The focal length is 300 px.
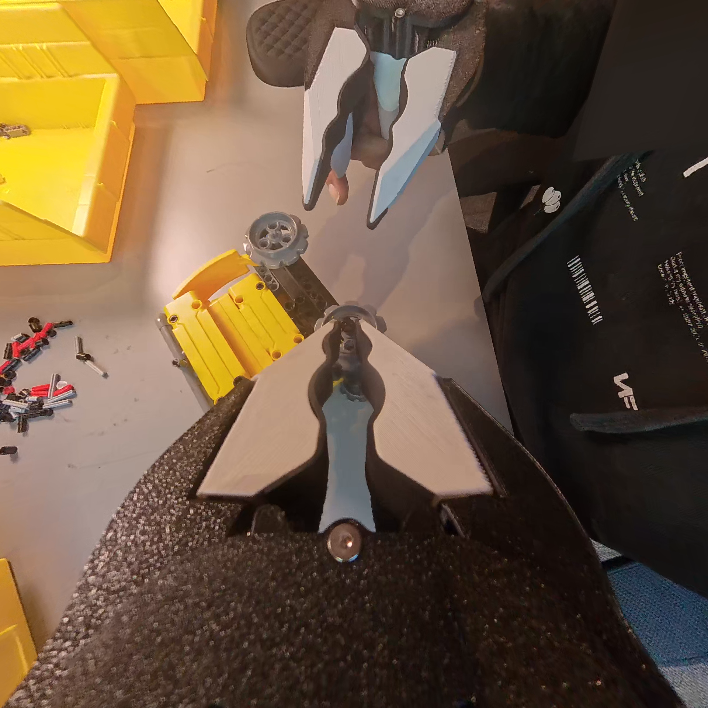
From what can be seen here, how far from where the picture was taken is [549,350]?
0.747 ft

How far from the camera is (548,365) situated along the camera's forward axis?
22.9 cm

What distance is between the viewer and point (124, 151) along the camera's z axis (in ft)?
1.040

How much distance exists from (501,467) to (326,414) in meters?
0.219

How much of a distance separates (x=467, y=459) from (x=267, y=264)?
15.7cm

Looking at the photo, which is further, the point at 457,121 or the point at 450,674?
the point at 457,121

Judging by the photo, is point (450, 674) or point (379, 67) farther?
point (379, 67)

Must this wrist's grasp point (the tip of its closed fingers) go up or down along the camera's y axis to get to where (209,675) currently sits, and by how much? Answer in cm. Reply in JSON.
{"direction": "down", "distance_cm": 5.6}

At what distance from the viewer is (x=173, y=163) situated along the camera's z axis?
0.350 meters

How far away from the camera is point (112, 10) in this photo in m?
0.278

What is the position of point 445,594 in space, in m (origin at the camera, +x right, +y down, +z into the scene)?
(0.014, 0.037, 0.046)

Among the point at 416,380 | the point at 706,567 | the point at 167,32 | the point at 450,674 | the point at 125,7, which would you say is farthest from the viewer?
the point at 167,32

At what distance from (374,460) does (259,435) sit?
3.0 cm

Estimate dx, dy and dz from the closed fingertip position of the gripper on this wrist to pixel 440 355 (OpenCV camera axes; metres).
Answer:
(0.084, 0.016, 0.137)

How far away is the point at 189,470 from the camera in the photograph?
0.068m

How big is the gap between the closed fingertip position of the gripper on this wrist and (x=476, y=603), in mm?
121

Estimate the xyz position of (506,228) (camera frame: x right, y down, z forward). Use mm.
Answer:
(164, -135, 321)

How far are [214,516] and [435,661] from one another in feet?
0.146

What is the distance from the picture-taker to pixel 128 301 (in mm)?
309

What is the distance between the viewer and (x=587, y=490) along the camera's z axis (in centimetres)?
20.7

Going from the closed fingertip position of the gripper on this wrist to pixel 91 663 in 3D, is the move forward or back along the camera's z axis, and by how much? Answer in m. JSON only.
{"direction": "back", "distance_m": 0.113}

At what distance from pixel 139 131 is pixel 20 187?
0.147m

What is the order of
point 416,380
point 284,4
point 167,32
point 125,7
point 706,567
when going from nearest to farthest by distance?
point 416,380 < point 706,567 < point 125,7 < point 167,32 < point 284,4

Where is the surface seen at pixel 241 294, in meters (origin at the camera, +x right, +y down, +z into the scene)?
(-0.074, -0.040, 0.196)

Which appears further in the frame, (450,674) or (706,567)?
(706,567)

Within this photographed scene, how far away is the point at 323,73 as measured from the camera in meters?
0.168
